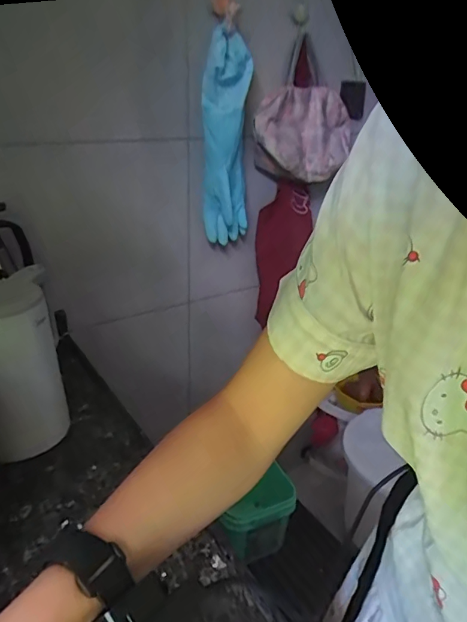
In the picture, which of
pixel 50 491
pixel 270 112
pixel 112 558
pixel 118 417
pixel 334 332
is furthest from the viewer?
pixel 270 112

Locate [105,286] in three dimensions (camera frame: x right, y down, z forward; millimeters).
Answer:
(-287, -54, 1069)

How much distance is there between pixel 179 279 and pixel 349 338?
906 mm

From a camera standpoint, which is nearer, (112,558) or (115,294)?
(112,558)

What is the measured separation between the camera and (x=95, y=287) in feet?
3.45

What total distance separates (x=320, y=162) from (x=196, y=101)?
1.071 ft

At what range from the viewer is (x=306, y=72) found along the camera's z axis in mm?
1103

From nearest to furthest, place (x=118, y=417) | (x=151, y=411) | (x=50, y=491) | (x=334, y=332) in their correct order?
1. (x=334, y=332)
2. (x=50, y=491)
3. (x=118, y=417)
4. (x=151, y=411)

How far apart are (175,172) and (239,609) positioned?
0.85 meters

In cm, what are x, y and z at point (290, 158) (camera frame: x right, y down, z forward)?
(13.1, -35.2, 110.1)

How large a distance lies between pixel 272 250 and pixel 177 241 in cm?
26.4

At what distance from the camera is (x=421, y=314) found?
26.4 cm

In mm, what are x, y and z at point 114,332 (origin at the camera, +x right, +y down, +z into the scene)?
(-282, 51, 1131)

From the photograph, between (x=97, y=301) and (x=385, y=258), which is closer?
(x=385, y=258)

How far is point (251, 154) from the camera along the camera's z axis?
110.1 centimetres

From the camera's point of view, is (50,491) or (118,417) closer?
(50,491)

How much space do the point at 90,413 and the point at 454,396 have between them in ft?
2.17

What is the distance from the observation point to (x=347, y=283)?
0.30m

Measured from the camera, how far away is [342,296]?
30.3 cm

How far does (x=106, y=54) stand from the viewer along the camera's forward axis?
2.569ft

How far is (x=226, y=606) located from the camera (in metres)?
0.53

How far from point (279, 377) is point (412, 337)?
0.11m

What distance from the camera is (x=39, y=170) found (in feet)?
2.68
